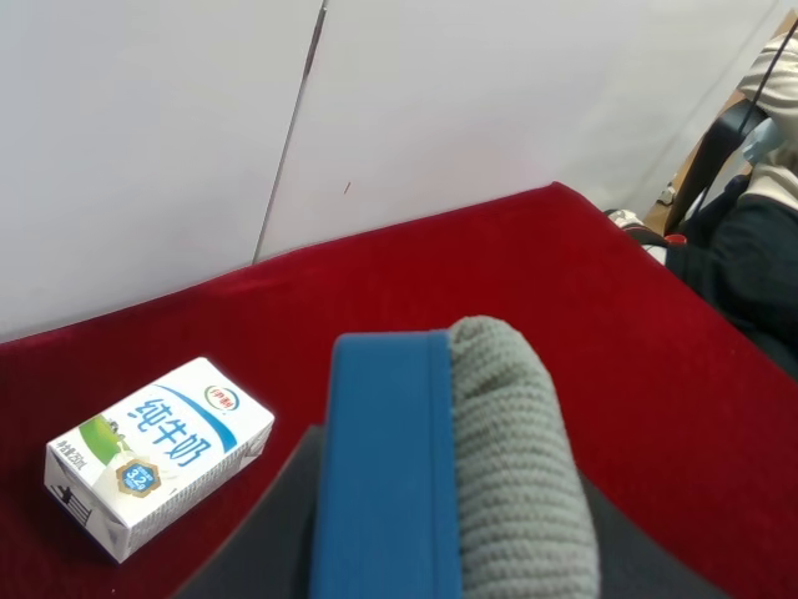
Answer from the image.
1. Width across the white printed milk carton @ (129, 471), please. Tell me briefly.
I'd say 7.0 cm.
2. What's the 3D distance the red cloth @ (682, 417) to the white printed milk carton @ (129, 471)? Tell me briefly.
My estimate is 45.8 cm.
